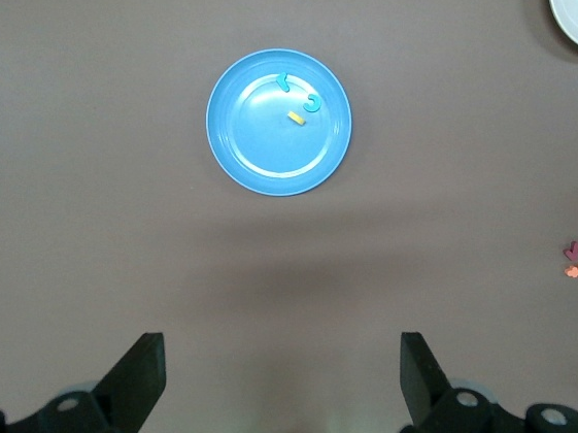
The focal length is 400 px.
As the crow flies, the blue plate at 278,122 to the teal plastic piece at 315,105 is 5.6cm.
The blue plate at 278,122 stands 1.7cm high.
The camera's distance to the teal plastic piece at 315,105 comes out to 55.3cm.
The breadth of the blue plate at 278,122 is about 19.7cm.
